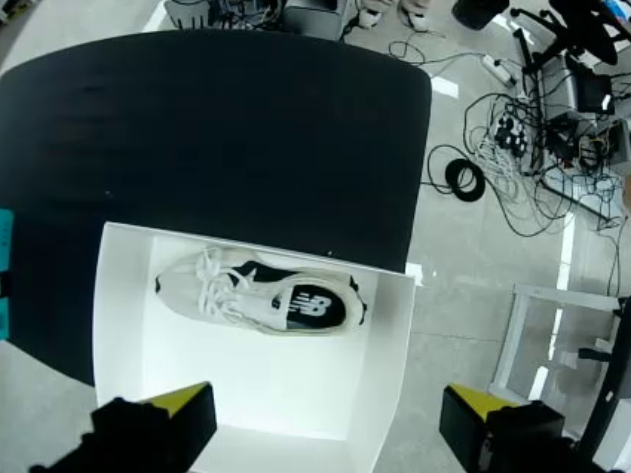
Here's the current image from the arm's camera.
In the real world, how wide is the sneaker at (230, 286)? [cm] About 8.6cm.
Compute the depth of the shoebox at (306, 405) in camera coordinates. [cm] Close to 48.2cm.
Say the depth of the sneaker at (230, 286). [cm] About 38.4cm.
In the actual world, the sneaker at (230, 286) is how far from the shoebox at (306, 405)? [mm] Close to 237mm.
